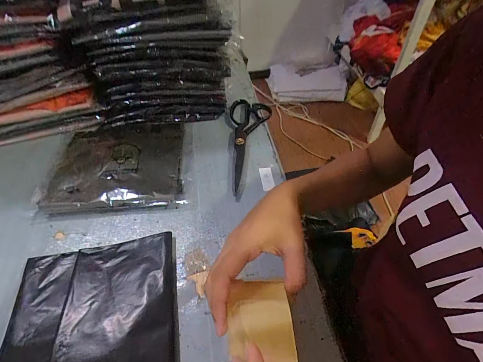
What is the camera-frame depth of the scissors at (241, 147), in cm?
53.2
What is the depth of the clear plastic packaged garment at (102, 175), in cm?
50.7
